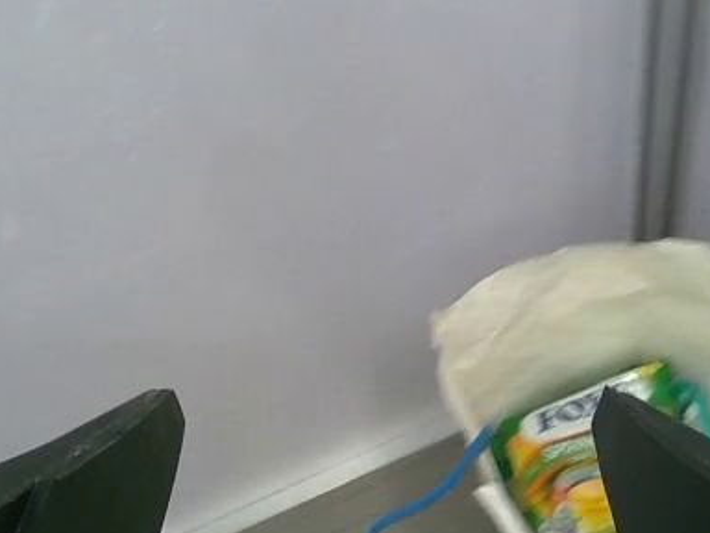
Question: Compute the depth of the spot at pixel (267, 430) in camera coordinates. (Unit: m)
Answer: 0.640 m

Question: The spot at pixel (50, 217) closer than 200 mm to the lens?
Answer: No

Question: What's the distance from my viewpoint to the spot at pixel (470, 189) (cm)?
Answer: 52.8 cm

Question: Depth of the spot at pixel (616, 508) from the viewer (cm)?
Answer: 13.0 cm

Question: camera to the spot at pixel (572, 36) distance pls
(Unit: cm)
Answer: 46.6 cm

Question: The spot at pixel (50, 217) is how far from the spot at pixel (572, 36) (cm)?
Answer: 34.0 cm

